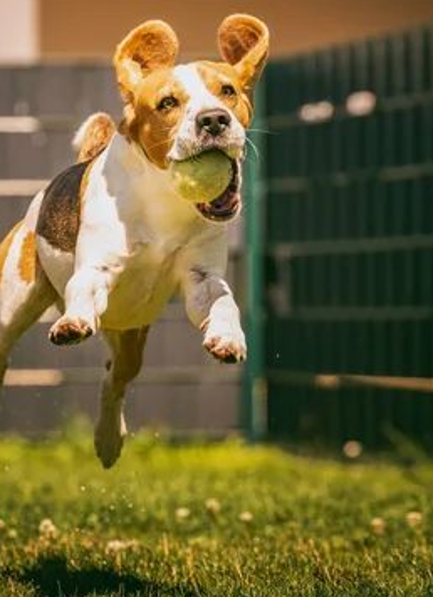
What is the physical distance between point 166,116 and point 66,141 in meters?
5.49

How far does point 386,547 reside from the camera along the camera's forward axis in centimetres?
692

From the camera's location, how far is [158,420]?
37.1 ft

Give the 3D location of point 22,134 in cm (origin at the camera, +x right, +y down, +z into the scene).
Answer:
(-106, -90, 1111)

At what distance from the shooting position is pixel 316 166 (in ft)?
36.5

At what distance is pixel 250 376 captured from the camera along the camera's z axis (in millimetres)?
11338

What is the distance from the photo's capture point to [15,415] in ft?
36.6

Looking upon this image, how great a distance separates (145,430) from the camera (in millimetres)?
11238

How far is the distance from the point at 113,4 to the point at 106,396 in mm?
11104

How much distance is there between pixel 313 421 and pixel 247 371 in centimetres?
54

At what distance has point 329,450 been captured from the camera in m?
11.0

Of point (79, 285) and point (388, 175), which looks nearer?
point (79, 285)

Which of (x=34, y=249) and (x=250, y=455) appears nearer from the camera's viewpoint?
(x=34, y=249)

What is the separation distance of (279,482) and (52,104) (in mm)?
2832

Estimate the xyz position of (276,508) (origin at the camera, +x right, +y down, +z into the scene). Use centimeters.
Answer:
(24, 83, 802)

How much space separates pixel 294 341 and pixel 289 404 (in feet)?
1.18

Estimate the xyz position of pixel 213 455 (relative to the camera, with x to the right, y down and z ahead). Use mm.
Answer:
(-14, 843, 10886)

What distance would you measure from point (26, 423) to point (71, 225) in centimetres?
516

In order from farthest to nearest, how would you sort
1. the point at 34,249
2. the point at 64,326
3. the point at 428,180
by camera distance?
the point at 428,180
the point at 34,249
the point at 64,326

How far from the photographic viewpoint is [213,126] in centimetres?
545

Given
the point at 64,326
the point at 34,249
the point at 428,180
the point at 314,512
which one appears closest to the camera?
the point at 64,326

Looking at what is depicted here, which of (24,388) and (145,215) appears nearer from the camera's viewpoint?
(145,215)

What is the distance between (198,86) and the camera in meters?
5.63
